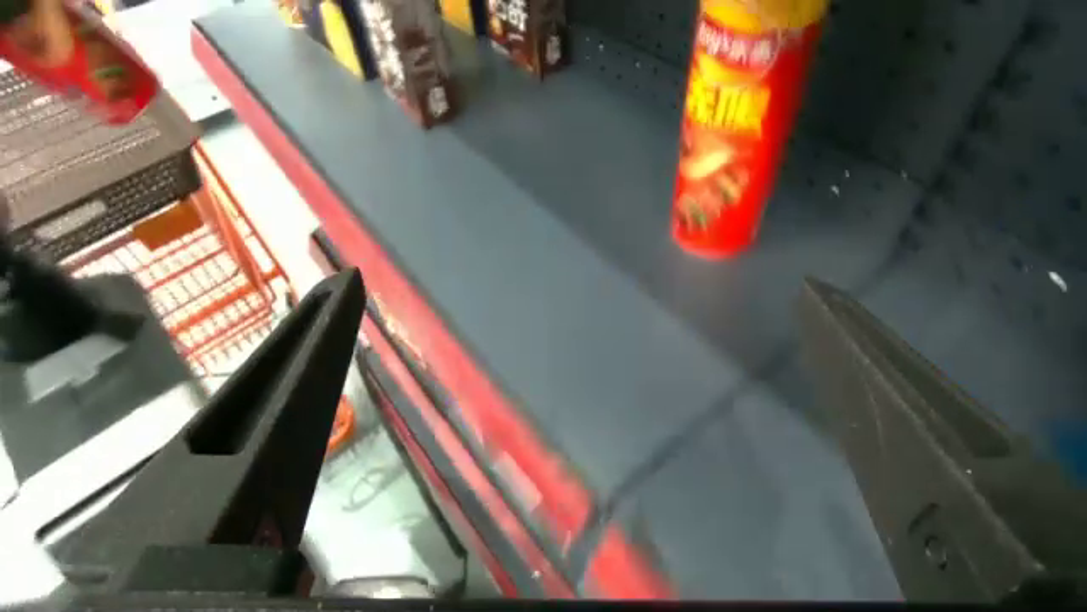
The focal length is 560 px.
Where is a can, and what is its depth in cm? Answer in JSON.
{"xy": [756, 34], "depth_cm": 29.6}
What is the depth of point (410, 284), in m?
0.416
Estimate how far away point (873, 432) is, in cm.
9.2
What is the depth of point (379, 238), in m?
0.447
